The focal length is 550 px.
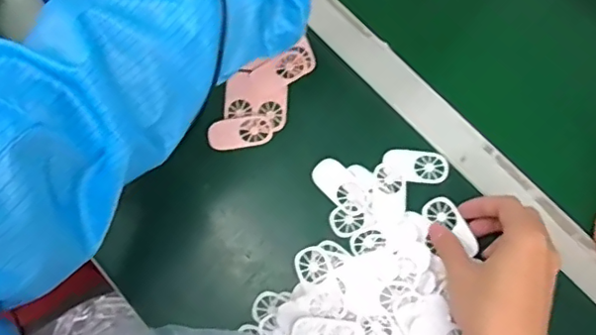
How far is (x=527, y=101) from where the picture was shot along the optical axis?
624 millimetres

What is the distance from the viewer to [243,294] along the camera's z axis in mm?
479

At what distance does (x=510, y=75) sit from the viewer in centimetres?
63.1

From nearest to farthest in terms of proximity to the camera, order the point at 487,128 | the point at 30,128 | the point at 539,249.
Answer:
the point at 30,128 → the point at 539,249 → the point at 487,128

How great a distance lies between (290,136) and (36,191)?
261mm

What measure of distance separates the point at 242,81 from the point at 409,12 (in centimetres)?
23.9

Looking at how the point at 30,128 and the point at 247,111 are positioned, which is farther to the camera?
the point at 247,111

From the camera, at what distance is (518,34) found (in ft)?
2.053

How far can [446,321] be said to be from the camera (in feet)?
1.466

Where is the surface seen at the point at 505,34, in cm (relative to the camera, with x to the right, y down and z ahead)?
(23.5, -15.1, 63.0)

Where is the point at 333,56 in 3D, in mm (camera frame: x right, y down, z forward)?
(34, -107, 537)

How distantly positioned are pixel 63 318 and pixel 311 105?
0.297 meters

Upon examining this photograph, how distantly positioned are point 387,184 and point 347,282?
98mm

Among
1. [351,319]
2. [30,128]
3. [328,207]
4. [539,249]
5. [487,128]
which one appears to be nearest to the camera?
[30,128]

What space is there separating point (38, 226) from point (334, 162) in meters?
0.272

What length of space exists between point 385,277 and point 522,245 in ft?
0.379

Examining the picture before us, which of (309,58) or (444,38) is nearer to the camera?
(309,58)

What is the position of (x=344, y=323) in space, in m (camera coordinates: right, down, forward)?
(0.037, 0.126, 0.448)

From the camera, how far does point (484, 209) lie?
46.7cm

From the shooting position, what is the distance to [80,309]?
0.503m

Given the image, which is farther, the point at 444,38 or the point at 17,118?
the point at 444,38

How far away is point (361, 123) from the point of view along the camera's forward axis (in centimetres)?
52.2

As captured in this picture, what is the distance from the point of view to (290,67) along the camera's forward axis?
53.2 cm
